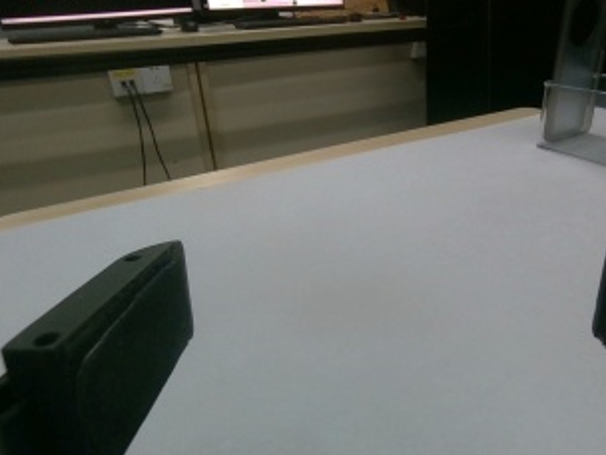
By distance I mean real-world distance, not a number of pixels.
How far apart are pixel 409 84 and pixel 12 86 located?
139.3 centimetres

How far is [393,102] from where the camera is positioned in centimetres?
184.5

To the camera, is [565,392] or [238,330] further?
[238,330]

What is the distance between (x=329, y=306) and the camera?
0.260 meters

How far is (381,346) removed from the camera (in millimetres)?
226

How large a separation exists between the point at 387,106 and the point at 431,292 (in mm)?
1696

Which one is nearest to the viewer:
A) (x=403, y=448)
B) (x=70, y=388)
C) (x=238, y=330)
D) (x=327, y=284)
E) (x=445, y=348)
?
(x=70, y=388)

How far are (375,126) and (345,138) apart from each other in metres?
0.158

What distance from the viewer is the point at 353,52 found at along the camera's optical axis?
1.660m

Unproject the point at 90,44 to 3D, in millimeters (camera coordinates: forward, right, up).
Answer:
(1229, -568, 492)

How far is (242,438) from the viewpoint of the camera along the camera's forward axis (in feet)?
0.615

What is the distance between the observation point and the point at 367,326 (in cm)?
24.1

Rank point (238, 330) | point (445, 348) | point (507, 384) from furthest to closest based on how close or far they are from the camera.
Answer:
1. point (238, 330)
2. point (445, 348)
3. point (507, 384)

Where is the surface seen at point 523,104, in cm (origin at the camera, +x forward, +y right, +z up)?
(137.4, 73.5, 41.1)

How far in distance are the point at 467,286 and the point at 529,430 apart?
0.103 m

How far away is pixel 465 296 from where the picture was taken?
0.256 meters

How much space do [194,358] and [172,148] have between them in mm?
1367

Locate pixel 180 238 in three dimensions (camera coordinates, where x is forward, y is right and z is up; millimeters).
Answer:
(351, -95, -9)

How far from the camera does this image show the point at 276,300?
10.64 inches

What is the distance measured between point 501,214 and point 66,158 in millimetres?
1355

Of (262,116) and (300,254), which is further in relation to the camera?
(262,116)

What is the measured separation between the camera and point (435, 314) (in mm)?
244

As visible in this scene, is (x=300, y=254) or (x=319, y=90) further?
(x=319, y=90)
